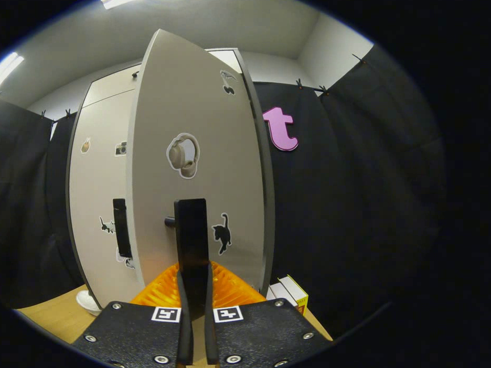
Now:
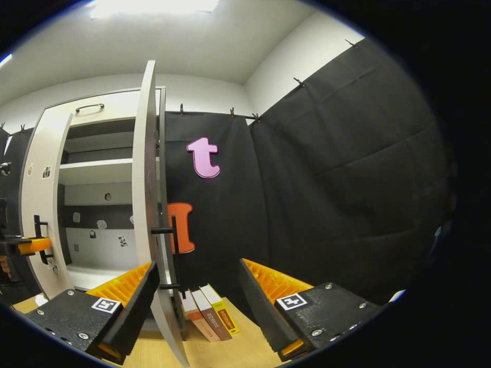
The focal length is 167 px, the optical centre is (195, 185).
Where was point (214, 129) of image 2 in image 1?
[286, 99]
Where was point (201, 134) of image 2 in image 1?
[273, 104]
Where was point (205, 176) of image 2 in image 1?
[283, 149]
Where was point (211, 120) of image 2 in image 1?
[279, 90]
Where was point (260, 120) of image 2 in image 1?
[329, 93]
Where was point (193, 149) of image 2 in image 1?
[268, 119]
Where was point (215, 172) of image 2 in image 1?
[293, 145]
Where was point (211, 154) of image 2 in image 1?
[287, 125]
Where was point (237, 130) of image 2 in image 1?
[309, 102]
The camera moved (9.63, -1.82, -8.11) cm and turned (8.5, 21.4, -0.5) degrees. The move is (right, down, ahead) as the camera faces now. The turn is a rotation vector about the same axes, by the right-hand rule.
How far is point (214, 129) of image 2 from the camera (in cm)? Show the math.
In image 1: (286, 99)
Lens distortion: too large to triangulate
Depth ≈ 120.2 cm
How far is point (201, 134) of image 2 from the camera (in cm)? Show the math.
In image 1: (273, 104)
Lens distortion: too large to triangulate
Depth ≈ 115.3 cm
